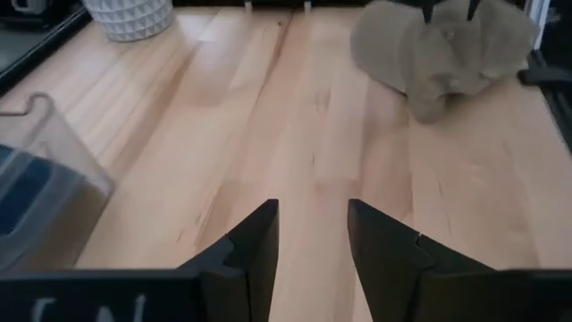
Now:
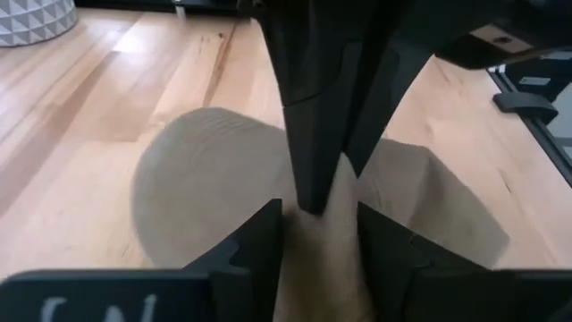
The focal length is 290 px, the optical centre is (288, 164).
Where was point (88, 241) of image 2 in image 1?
[191, 167]
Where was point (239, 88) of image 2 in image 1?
[291, 68]
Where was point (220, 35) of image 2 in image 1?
[279, 24]
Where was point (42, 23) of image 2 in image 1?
[153, 22]
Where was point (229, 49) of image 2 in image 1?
[286, 36]
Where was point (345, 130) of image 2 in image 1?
moved
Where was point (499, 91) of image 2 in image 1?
[526, 67]
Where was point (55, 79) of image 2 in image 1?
[163, 64]
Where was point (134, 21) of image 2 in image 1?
[214, 15]
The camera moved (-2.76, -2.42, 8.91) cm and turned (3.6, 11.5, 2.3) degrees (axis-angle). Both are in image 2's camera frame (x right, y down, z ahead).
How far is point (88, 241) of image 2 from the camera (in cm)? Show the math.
Match in image 1: (191, 167)
Lens distortion: small
Without the rotation = (191, 167) rotated by (-3.6, -11.5, -2.3) degrees = (121, 192)
Parallax in y = 192 − 241 = -49 px
Pixels from centre = 192 − 164 = 28 px
Depth = (focal length × move down − pixels from centre × move ahead) / parallax = (290 × (-2.42) − 28 × 8.91) / (-49) = (-701.8 − 249.48) / (-49) = -951.28 / (-49) = 19.4 cm
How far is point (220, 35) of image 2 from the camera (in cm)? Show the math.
Match in image 1: (279, 24)
Lens distortion: small
Without the rotation = (279, 24) rotated by (-3.6, -11.5, -2.3) degrees = (215, 44)
Parallax in y = 44 − 35 = 9 px, too small to triangulate
Depth by eye ≈ 39.5 cm
